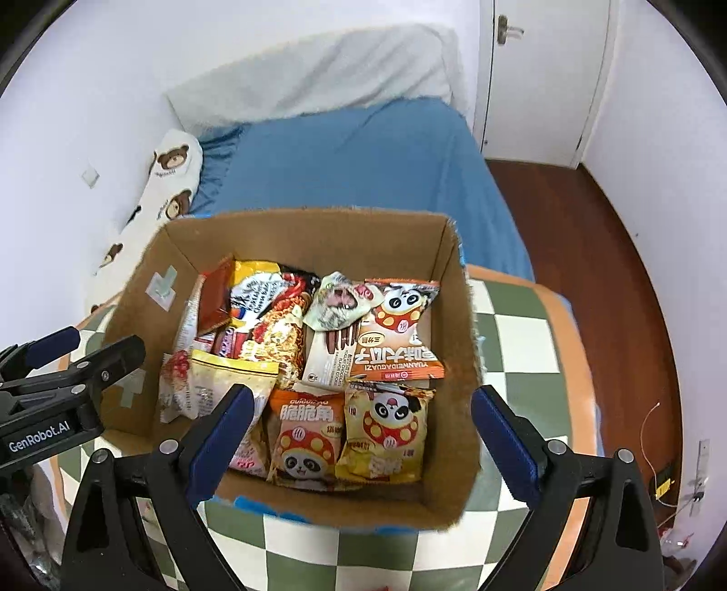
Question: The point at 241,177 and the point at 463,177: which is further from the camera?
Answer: the point at 241,177

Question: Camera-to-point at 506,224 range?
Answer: 70.1 cm

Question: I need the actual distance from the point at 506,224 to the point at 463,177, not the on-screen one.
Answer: 21.1 cm

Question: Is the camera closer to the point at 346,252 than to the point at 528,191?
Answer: yep

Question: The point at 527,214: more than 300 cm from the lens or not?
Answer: nope

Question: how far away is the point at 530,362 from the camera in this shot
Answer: 25.8 cm

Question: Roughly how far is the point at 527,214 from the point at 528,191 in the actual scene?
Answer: 21.5 cm

